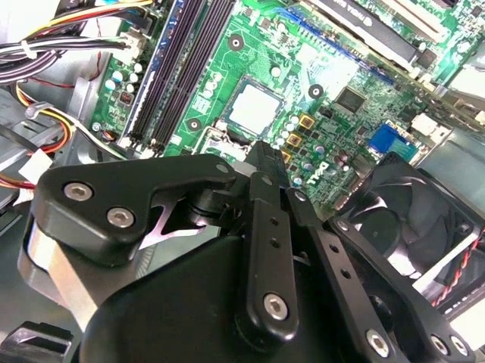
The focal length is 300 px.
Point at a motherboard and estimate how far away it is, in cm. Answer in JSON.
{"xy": [337, 82], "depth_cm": 24.6}
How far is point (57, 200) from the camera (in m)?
0.067
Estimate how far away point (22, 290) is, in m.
0.239
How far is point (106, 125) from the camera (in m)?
0.263
